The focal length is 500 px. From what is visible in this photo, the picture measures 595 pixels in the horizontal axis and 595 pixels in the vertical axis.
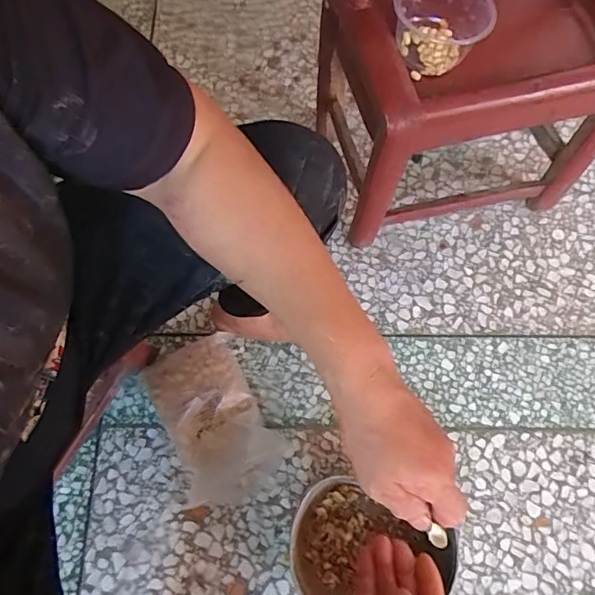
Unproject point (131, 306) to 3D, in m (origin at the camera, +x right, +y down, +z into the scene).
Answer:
(-0.152, 0.008, 0.455)

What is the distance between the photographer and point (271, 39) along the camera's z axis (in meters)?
1.024

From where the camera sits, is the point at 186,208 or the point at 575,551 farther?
the point at 575,551

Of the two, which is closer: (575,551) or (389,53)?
(389,53)

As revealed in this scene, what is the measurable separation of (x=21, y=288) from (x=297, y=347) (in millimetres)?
546

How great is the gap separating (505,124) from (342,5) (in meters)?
0.262

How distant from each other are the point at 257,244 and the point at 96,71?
0.137m

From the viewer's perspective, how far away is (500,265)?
0.854 m

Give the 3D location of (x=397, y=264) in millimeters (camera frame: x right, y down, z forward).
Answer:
(173, -58, 859)

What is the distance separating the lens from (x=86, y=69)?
260 millimetres

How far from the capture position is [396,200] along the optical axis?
2.971ft

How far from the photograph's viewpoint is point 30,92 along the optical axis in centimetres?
24.1

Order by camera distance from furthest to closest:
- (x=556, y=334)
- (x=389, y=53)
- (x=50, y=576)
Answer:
(x=556, y=334)
(x=389, y=53)
(x=50, y=576)

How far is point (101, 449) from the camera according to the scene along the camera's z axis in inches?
29.62

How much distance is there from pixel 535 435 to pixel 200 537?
51.9 centimetres

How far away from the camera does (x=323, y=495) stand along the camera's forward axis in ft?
2.368

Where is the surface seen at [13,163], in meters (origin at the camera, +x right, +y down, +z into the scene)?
(-0.151, -0.071, 0.264)

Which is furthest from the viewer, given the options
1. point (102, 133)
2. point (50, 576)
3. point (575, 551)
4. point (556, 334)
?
point (556, 334)

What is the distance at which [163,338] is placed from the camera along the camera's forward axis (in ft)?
2.675

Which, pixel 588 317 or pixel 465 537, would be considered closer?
pixel 465 537

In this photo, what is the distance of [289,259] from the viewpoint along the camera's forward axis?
1.106ft

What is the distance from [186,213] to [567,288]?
72.2 cm

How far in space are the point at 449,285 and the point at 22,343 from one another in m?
0.688
